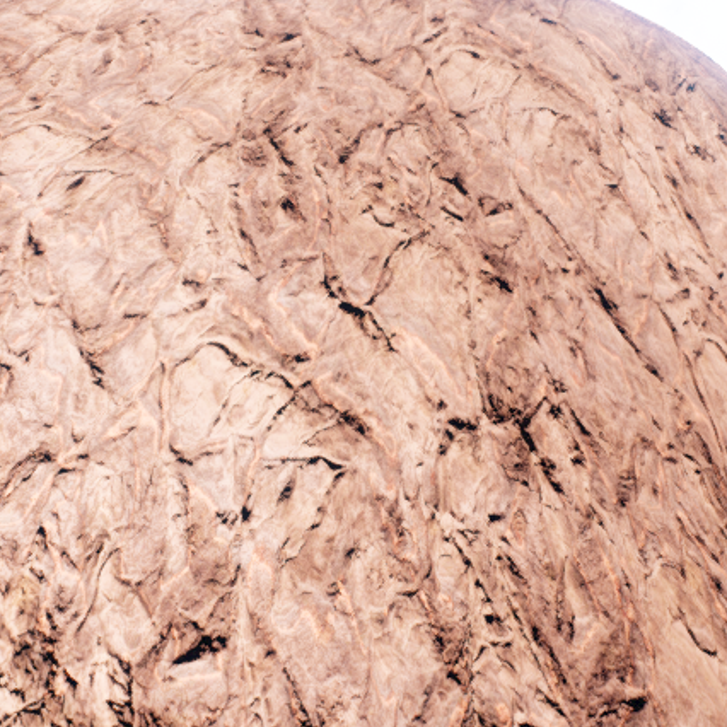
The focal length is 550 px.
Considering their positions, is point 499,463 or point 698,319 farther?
point 698,319

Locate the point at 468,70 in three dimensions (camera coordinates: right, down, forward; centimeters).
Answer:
(115, -324, 571)

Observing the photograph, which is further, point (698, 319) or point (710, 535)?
point (698, 319)

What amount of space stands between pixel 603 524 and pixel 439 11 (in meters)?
5.76

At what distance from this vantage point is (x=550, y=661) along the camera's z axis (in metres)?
3.56

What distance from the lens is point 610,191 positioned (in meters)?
5.30

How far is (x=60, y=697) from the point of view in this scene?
9.69 feet

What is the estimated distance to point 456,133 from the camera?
5.33m

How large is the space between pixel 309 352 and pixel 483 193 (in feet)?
7.69

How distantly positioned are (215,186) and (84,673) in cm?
375

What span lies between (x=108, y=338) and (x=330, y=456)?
6.10ft

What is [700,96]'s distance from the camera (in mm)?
5982

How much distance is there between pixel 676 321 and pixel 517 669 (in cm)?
320

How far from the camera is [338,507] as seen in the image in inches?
146

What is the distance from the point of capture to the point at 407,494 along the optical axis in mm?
3826

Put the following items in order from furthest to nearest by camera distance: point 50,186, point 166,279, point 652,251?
point 652,251 → point 50,186 → point 166,279

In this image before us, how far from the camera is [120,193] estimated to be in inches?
187

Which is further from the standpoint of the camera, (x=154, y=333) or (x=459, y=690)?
(x=154, y=333)

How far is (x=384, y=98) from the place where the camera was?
5533 millimetres

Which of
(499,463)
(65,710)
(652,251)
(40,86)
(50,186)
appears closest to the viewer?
(65,710)

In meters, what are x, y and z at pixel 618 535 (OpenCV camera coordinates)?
(1.76, 1.15, 4.04)

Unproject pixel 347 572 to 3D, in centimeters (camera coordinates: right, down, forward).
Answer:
(-11, 125, 352)

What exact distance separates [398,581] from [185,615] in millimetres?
1265
